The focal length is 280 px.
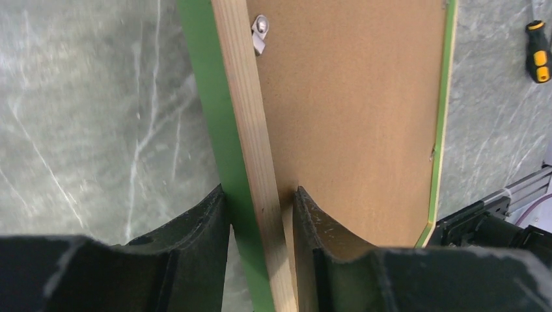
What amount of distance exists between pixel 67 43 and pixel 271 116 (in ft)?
0.470

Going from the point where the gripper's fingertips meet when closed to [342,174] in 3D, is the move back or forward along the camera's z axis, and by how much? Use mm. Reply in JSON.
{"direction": "forward", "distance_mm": 49}

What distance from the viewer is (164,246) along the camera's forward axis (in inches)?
2.83

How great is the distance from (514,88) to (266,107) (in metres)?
0.509

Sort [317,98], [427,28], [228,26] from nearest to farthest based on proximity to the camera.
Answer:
[228,26]
[317,98]
[427,28]

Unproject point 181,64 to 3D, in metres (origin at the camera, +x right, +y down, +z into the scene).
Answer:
(-0.070, -0.070, 0.210)

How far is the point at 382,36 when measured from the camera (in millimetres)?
214

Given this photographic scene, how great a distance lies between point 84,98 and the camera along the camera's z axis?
188mm

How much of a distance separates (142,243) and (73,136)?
16.2 cm

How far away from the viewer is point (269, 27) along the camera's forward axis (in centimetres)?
13.4

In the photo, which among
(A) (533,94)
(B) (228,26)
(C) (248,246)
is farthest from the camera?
(A) (533,94)

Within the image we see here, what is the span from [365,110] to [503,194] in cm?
52.2

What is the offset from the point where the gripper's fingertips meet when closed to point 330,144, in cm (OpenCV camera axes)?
(4.2, -2.6, 3.2)

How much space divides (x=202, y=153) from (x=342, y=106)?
122 mm

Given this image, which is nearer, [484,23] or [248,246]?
[248,246]

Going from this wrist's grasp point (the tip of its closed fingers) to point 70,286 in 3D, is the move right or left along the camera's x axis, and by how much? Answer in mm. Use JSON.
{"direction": "left", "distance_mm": 20}

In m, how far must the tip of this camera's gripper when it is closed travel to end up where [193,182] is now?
0.113

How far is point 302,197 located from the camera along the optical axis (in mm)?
121

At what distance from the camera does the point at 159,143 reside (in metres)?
0.220

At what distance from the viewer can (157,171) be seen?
0.225 meters

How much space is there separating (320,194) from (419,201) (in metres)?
0.228

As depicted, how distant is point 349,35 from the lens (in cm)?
18.1

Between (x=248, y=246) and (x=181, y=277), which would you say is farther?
(x=248, y=246)

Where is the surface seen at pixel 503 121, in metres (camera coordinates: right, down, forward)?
(0.384, -0.060, 0.467)

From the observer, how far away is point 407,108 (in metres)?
0.271

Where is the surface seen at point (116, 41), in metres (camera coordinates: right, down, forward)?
(-0.107, -0.078, 0.187)

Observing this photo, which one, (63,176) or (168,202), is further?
(168,202)
